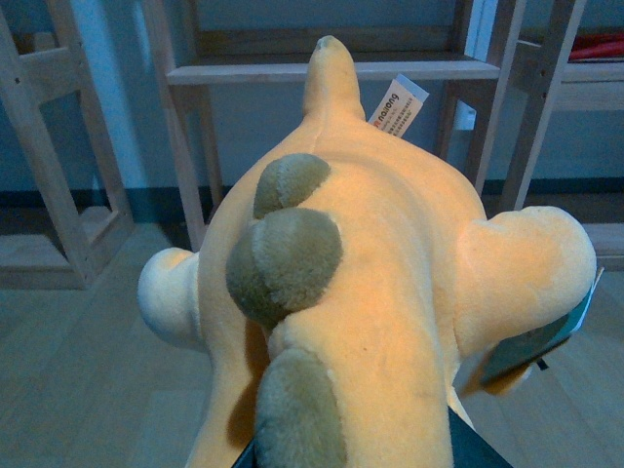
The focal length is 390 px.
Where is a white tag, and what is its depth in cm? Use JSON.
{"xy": [399, 106], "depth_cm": 20.1}
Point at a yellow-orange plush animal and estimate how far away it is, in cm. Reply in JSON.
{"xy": [390, 293], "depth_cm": 7.4}
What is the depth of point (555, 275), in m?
0.126
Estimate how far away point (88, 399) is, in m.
0.686
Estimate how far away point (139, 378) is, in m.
0.713
